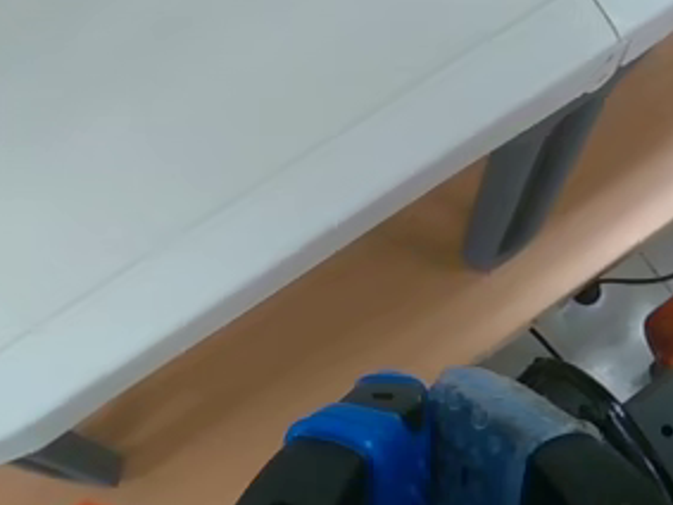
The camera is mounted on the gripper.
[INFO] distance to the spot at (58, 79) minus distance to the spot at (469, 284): -0.214 m
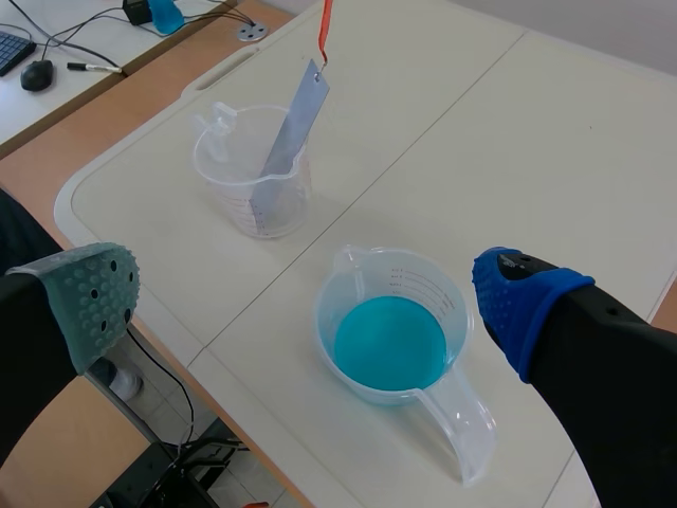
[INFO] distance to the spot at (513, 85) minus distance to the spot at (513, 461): 0.181 m
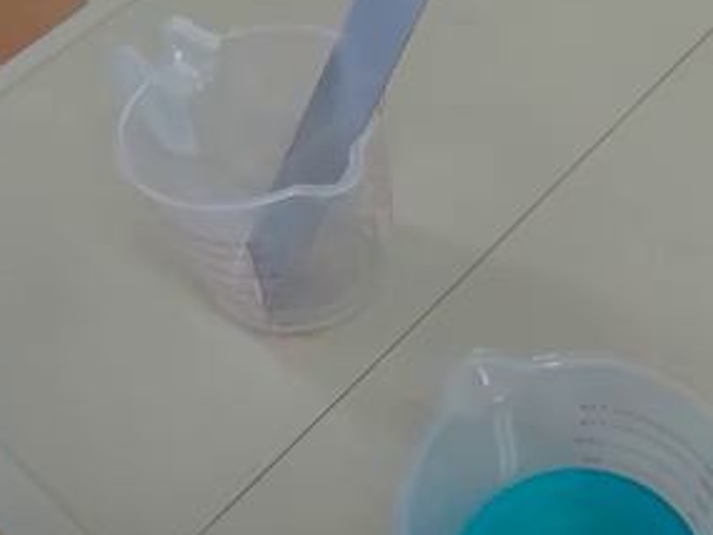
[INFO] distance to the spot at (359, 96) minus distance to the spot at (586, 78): -0.105 m
